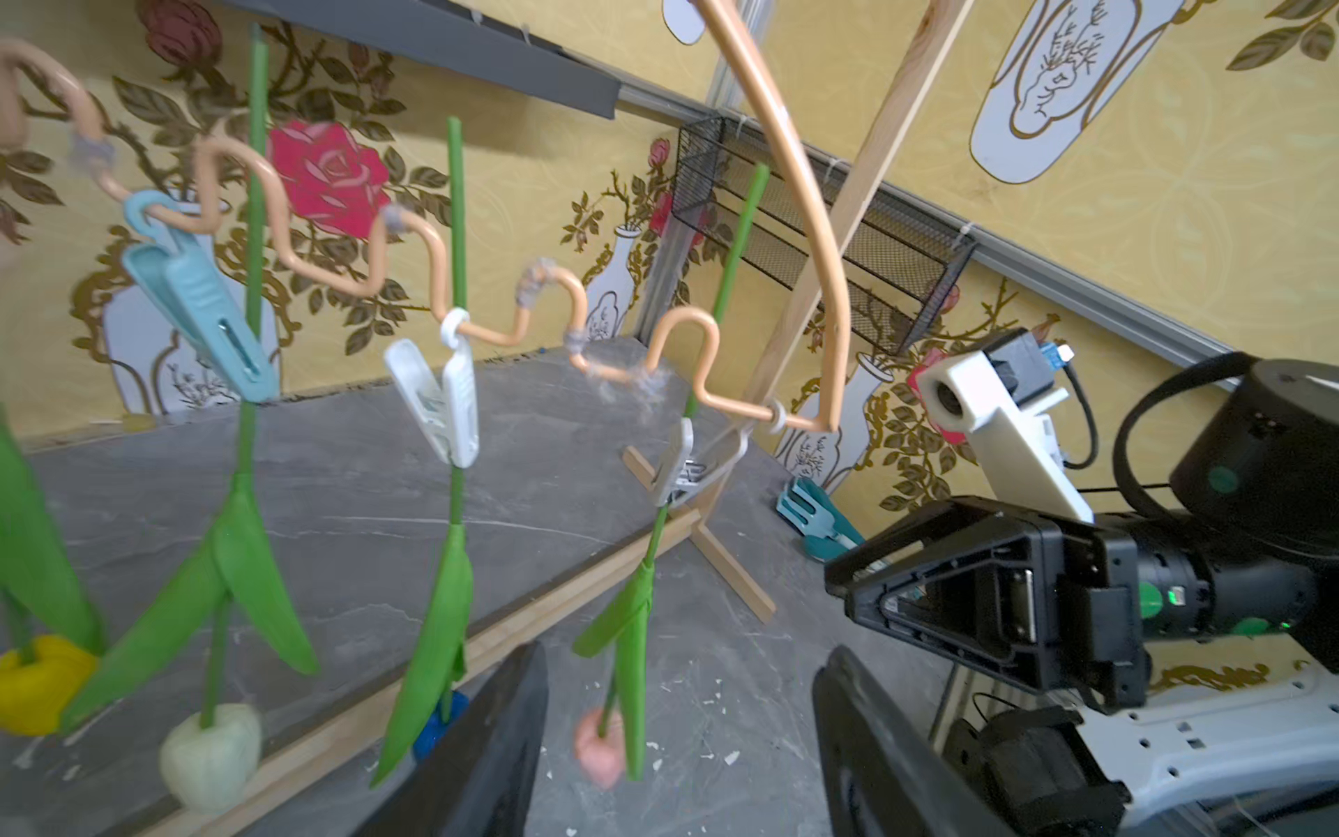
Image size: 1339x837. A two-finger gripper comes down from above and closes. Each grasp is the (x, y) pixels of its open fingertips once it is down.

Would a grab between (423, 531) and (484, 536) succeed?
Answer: Yes

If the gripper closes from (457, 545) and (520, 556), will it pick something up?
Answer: No

